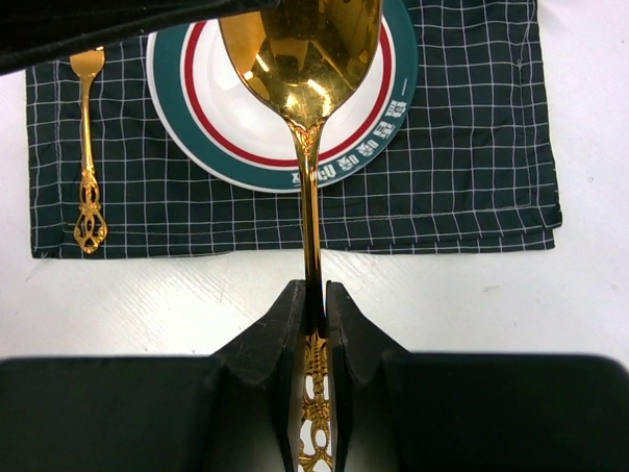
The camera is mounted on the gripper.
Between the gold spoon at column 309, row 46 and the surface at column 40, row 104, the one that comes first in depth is the gold spoon at column 309, row 46.
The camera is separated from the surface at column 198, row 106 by 12 inches.
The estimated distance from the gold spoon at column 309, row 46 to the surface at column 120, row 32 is 2 inches.
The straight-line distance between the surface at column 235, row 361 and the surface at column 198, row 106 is 11 inches.
